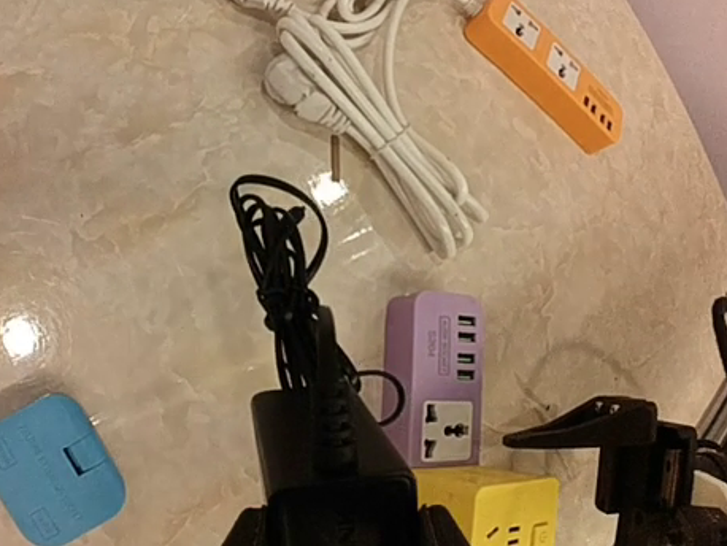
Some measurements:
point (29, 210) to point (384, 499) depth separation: 0.159 m
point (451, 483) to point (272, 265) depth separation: 0.100 m
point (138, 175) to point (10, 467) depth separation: 0.069 m
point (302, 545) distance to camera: 0.082 m
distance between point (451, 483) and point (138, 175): 0.220 m
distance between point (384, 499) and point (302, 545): 0.015 m
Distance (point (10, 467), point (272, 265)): 0.171 m
